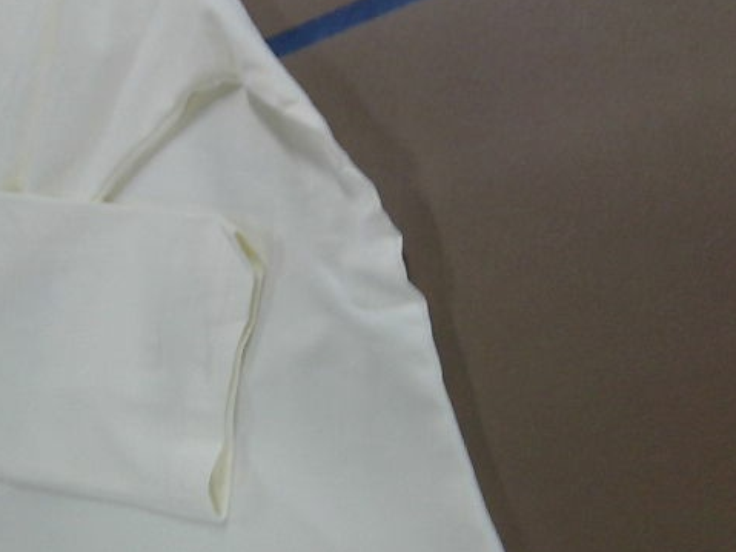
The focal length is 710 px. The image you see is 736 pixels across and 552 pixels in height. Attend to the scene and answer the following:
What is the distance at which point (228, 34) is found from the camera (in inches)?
11.01

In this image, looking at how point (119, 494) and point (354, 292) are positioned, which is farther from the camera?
point (119, 494)

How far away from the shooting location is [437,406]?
0.25 meters

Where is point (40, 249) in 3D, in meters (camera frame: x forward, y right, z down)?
(0.305, -0.143, -0.011)

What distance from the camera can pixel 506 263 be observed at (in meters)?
0.25

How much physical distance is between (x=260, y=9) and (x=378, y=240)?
11.0 centimetres

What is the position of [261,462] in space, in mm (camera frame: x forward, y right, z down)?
(268, -40, 70)

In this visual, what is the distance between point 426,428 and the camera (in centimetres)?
25.2

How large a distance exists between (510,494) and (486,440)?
1.9 cm

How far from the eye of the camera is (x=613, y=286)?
23.8cm

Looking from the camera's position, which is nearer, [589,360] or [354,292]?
[589,360]

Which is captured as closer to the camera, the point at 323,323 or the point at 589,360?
the point at 589,360

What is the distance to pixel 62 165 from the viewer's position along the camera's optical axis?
30.5cm

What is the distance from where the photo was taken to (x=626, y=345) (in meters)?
0.24

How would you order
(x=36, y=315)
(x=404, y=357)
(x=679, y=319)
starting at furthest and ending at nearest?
(x=36, y=315)
(x=404, y=357)
(x=679, y=319)

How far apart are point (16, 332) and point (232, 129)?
13.2 centimetres

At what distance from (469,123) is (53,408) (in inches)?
8.11

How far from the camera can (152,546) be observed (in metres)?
0.28

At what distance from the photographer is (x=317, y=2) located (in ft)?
0.91

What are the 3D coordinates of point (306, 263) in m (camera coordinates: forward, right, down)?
(0.269, -0.023, -0.005)

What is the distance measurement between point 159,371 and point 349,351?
0.08 meters

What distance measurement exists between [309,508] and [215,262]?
10.0 centimetres

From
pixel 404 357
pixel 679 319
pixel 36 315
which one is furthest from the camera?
pixel 36 315
